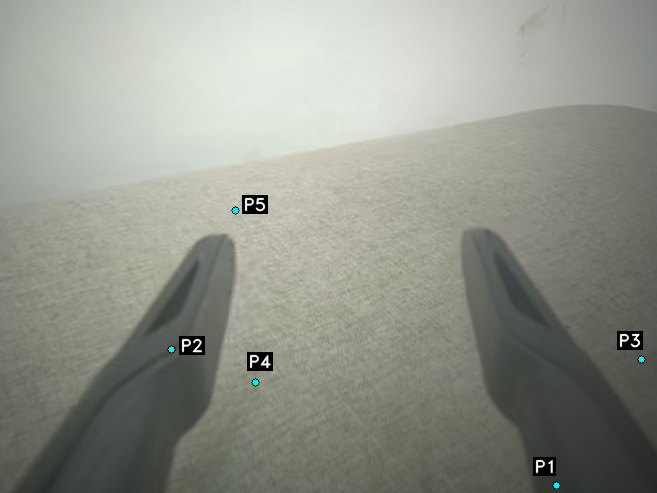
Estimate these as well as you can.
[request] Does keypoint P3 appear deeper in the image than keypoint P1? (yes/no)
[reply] yes
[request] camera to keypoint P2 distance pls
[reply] 7.9 centimetres
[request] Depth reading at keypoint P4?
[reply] 18.3 centimetres
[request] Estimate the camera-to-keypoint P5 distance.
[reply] 27.3 centimetres
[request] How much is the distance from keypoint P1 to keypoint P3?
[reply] 16.0 centimetres
